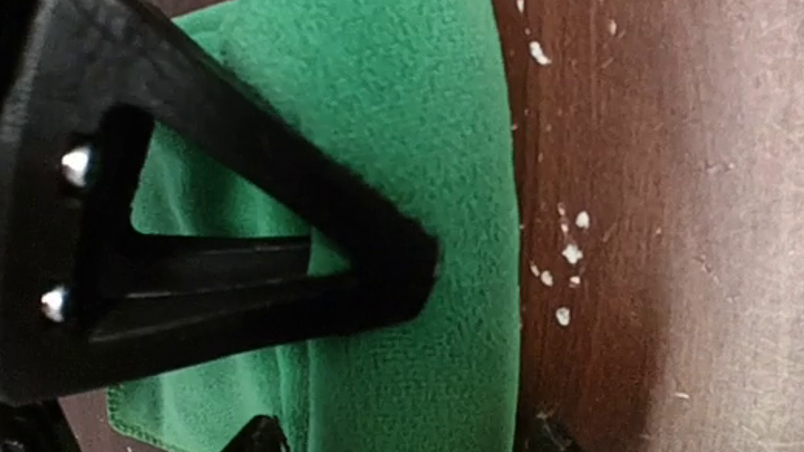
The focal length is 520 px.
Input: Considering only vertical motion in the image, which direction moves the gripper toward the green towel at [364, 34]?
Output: up
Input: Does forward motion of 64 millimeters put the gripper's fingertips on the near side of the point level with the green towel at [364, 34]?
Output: no
